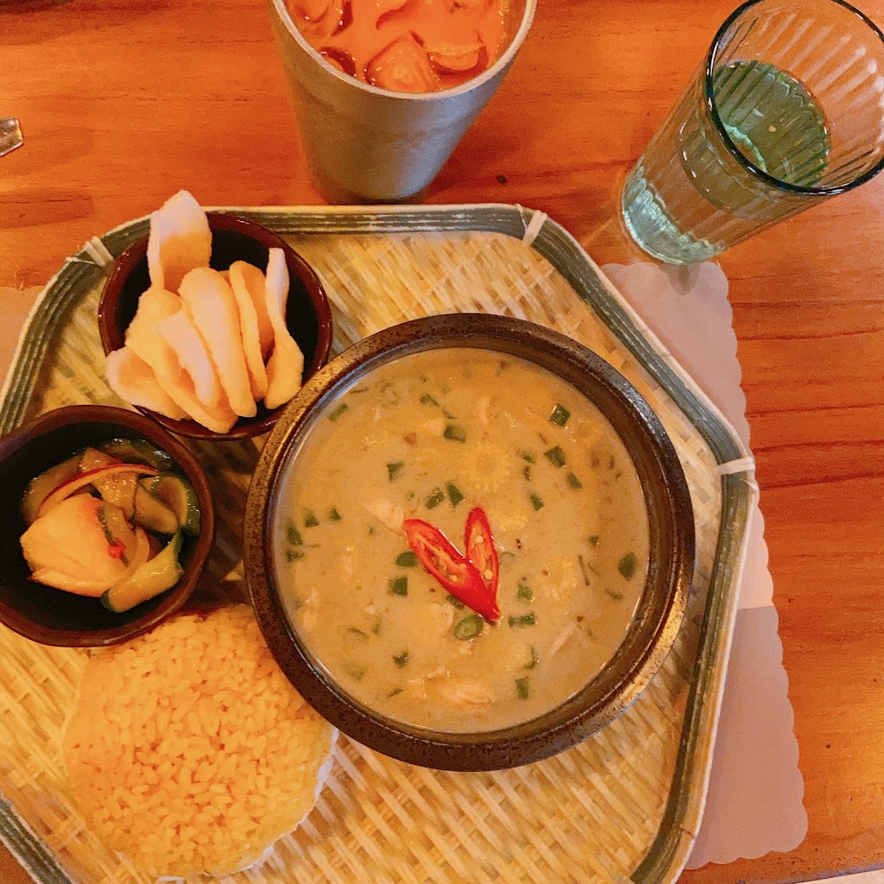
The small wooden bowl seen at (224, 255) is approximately 89 millimetres in width.
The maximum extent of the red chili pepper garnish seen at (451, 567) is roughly 51 millimetres.
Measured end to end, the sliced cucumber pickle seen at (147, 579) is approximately 35 millimetres.
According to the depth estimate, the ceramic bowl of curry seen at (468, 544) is 464 millimetres from the camera.
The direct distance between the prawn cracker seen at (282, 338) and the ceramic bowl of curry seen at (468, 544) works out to 104 millimetres.
